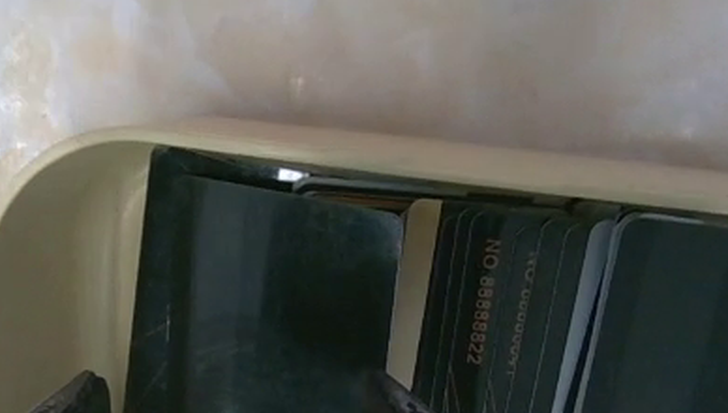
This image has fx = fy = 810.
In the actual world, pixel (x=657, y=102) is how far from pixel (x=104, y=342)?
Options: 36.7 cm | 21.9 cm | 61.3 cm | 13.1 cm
13.1 cm
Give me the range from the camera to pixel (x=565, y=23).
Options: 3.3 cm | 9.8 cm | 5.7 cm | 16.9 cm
16.9 cm
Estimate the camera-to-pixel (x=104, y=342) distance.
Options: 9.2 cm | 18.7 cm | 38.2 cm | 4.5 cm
18.7 cm
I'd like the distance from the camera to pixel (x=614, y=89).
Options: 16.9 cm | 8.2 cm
16.9 cm
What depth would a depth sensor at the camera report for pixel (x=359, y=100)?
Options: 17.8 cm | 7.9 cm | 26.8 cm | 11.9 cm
17.8 cm
